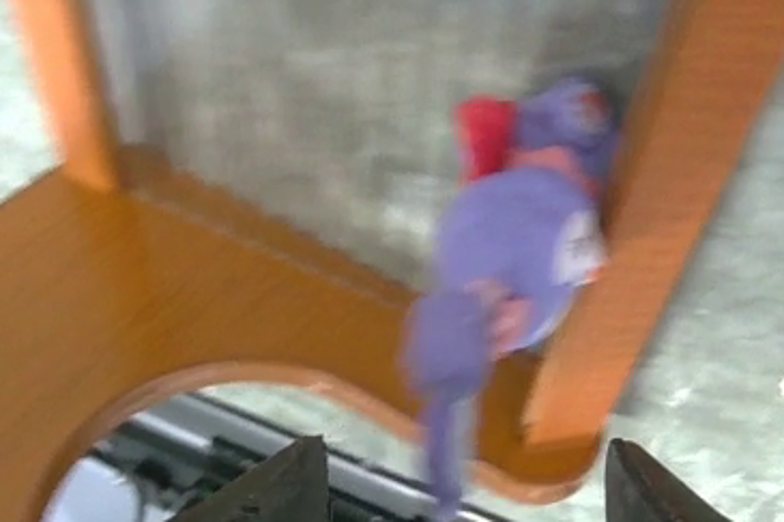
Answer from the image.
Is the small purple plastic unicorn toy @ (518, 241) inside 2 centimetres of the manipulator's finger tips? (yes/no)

No.

